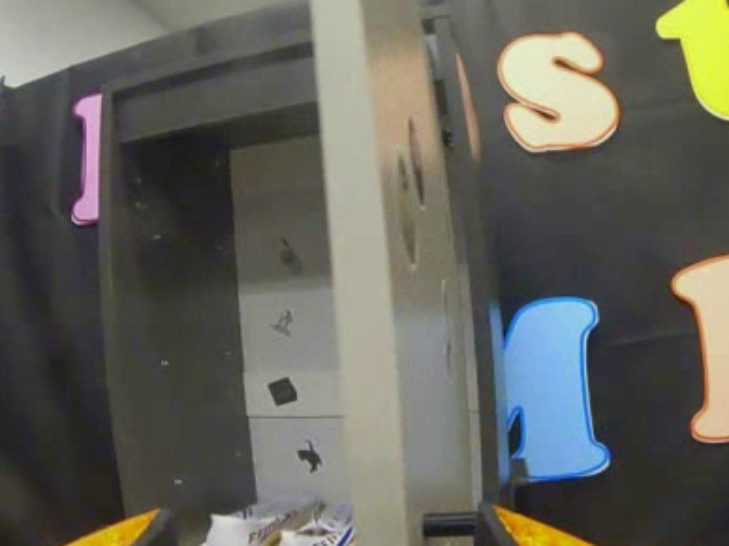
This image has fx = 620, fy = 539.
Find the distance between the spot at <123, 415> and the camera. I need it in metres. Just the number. 0.572
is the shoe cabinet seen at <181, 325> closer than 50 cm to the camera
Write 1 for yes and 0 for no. 0
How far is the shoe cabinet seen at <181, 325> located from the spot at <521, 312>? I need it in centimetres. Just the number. 47.5
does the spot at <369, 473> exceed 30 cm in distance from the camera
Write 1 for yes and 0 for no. 0
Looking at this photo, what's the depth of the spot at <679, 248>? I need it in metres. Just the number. 0.814
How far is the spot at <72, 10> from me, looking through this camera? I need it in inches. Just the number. 87.8
